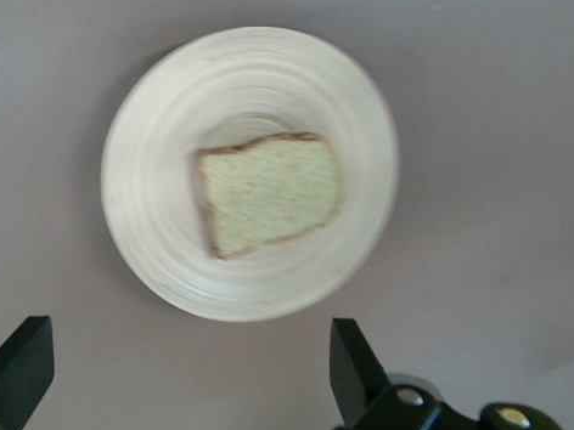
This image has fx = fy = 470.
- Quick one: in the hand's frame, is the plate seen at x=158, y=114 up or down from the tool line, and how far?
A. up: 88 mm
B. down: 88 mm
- A
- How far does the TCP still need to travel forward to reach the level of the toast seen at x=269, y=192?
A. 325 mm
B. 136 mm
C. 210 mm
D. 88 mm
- A
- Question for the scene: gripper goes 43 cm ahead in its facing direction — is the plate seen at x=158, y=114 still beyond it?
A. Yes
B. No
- B
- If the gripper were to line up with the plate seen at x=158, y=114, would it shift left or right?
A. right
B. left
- B
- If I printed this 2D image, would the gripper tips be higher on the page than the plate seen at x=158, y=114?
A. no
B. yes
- A
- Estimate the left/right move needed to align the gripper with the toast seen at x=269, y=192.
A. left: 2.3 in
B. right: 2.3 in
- B
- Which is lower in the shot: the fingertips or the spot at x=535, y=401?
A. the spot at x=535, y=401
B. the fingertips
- A
